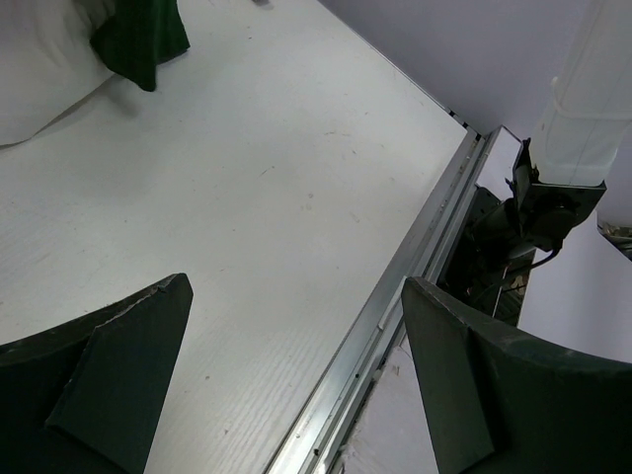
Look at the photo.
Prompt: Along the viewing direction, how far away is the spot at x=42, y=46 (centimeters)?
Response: That's 31.0 centimeters.

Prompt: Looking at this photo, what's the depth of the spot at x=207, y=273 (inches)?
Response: Around 12.2 inches.

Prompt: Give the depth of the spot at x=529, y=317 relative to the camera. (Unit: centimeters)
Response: The spot at x=529, y=317 sits about 46.3 centimeters away.

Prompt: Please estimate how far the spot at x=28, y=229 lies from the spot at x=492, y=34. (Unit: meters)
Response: Somewhere around 0.639 meters.

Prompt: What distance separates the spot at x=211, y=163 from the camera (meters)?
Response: Around 0.364 meters.

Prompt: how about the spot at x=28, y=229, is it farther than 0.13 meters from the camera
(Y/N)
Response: Y.

